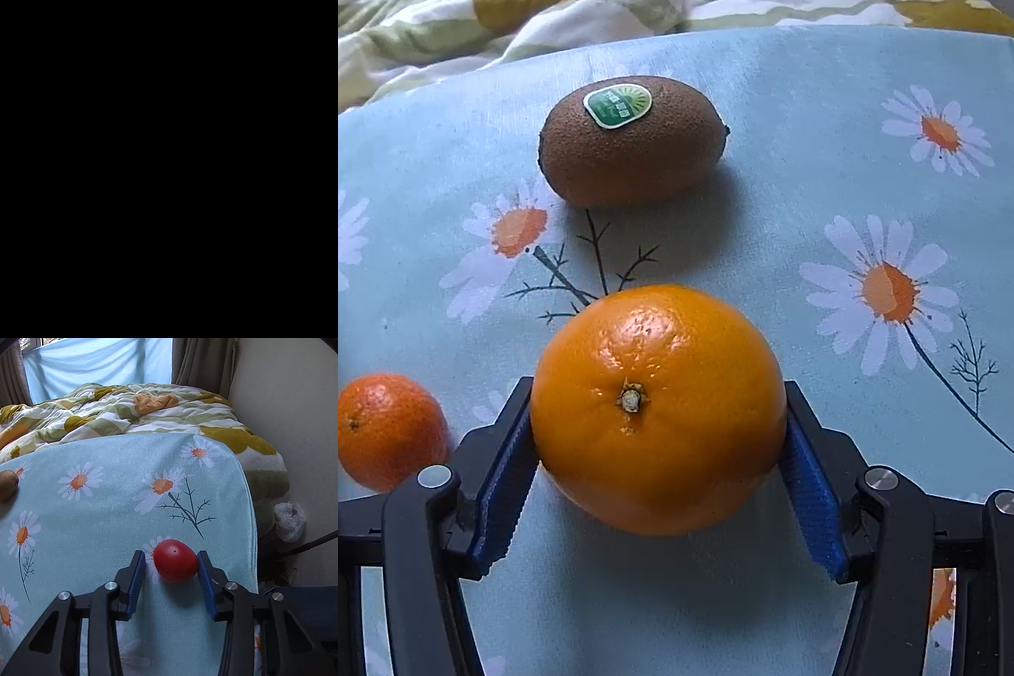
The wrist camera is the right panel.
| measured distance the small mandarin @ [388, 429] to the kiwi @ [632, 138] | 11 centimeters |
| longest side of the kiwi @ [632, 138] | 7 centimeters |
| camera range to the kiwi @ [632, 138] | 14 centimeters |
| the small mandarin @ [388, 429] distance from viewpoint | 10 centimeters |
